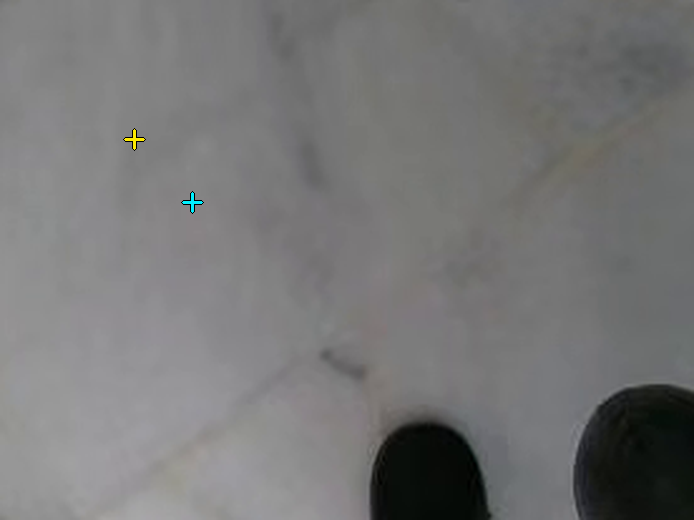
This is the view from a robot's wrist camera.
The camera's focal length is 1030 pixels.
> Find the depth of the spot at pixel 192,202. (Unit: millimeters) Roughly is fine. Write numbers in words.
Six hundred seventy-seven millimetres.
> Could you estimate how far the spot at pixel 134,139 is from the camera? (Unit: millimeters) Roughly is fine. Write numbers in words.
Six hundred eighty millimetres.
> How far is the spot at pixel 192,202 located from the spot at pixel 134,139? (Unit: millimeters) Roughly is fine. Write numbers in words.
Fifty-seven millimetres.
